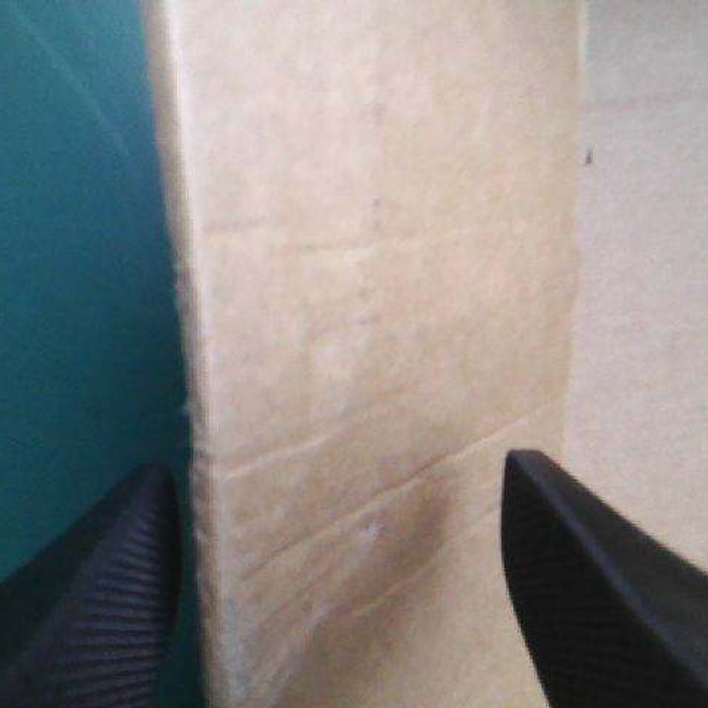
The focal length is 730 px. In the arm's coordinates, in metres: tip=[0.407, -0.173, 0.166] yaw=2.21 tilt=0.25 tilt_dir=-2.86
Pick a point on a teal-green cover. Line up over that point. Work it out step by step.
Teal-green cover: at (24, 372)
Where the gripper would land: (309, 390)
Error right in the picture ≈ -0.078 m
Error up in the picture ≈ 0.008 m
Picture right, in the arm's axes = (cos(yaw), sin(yaw)) = (cos(2.21), sin(2.21)) = (-0.597, 0.803)
Picture up, in the arm's axes = (-sin(yaw), cos(yaw)) = (-0.803, -0.597)
Move = error right * picture right + error up * picture up = -0.078 * (-0.597, 0.803) + 0.008 * (-0.803, -0.597) = (0.040, -0.067) m
Goal = tip + move = (0.407, -0.173) + (0.040, -0.067) = (0.447, -0.240) m
Length of the move = sqrt(0.040^2 + (-0.067)^2) = 0.078 m
Already lined up (within 0.02 m)? 0.078 >= 0.02, so no
